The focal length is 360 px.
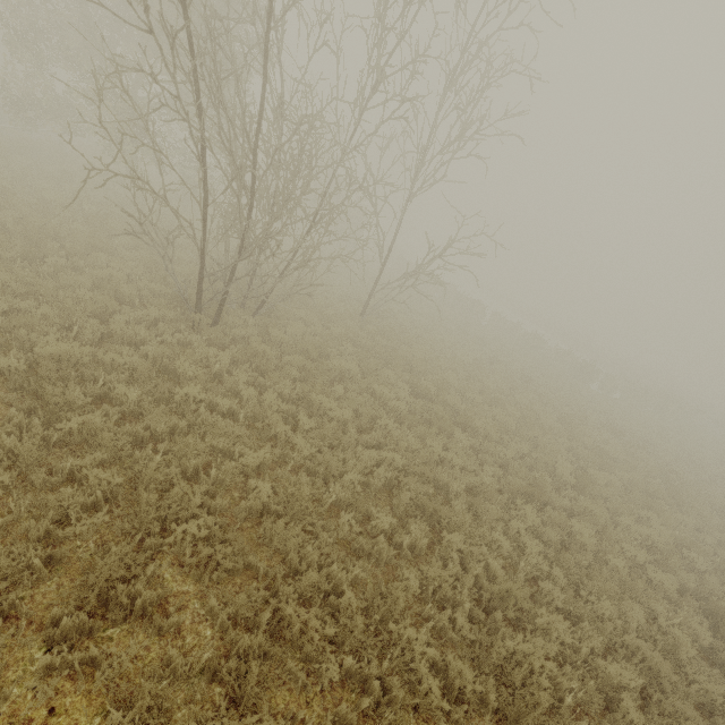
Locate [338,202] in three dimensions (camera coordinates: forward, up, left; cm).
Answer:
(3145, 1391, 211)

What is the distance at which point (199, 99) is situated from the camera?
22.1ft

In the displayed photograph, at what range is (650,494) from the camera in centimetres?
1271

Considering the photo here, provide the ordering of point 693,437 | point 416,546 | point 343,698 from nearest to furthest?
point 343,698, point 416,546, point 693,437

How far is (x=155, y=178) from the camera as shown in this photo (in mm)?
25062

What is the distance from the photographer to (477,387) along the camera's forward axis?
1462 cm

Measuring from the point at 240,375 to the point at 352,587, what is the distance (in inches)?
190

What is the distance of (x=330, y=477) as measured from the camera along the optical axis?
6719 mm

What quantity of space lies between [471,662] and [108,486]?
18.0ft

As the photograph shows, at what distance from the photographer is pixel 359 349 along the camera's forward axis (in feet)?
40.8

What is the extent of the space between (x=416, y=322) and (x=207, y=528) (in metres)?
17.1

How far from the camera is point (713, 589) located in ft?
28.0

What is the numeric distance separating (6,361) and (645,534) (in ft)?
47.1

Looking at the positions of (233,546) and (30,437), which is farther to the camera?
(30,437)

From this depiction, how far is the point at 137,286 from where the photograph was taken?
10.1 meters

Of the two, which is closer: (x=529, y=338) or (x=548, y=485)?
(x=548, y=485)

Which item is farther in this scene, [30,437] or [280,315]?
[280,315]

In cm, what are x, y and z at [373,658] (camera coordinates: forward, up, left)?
(421, -344, -12)

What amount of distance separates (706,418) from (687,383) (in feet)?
113

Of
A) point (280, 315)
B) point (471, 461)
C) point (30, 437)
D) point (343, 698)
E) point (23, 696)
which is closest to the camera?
point (23, 696)

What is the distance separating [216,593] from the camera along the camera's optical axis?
4.44 metres

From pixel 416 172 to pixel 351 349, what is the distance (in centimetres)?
742

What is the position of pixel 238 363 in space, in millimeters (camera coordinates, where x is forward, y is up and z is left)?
(9031, -14, 3090)
